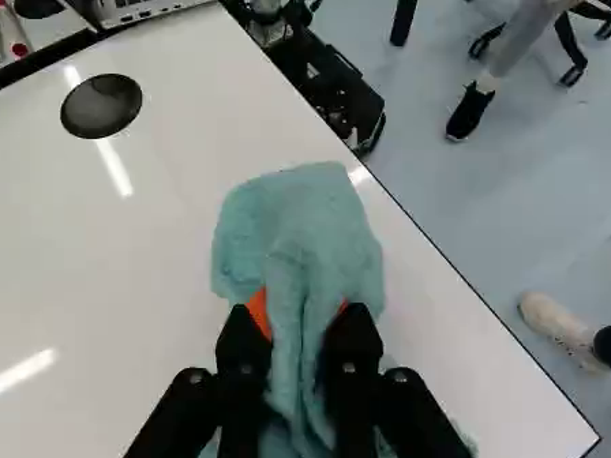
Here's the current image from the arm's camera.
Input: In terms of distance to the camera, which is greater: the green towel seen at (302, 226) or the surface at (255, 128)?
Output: surface at (255, 128)
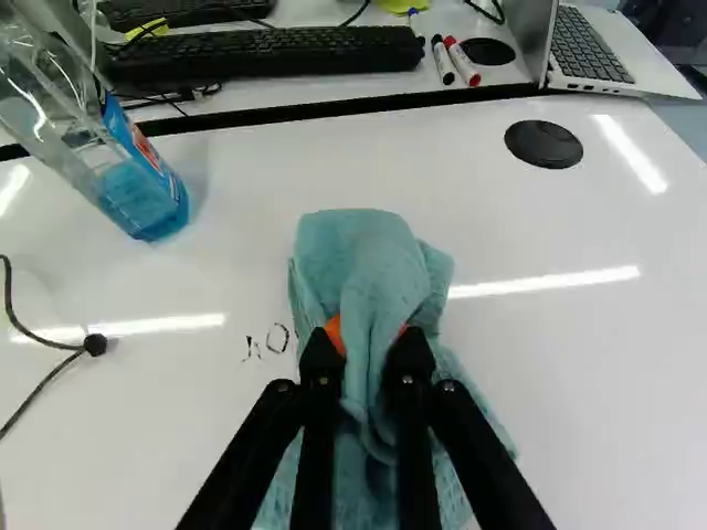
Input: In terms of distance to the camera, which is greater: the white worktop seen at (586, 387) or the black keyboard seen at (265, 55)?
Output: black keyboard
